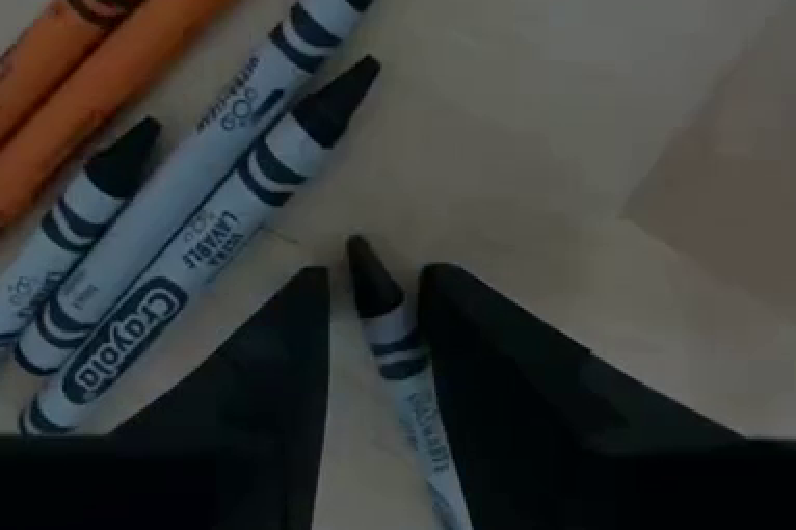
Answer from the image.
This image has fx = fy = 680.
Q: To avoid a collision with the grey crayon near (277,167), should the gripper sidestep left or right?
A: Right.
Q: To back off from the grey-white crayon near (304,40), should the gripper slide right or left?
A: Right.
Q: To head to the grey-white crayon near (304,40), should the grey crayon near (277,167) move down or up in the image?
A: Up.
